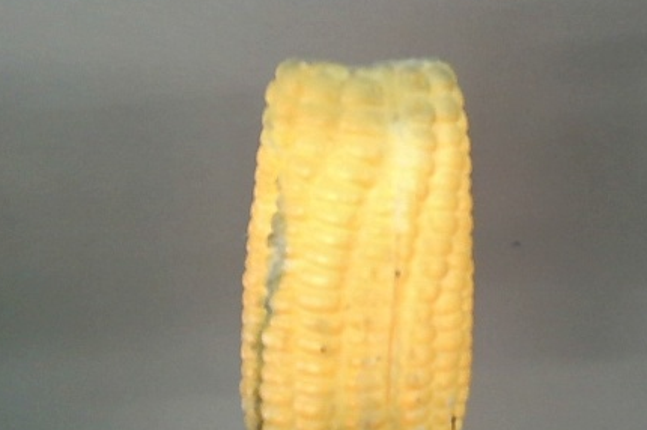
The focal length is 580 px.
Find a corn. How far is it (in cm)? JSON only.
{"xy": [358, 278], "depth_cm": 10.9}
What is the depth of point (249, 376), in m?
0.113
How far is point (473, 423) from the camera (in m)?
0.333
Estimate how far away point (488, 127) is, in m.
0.254
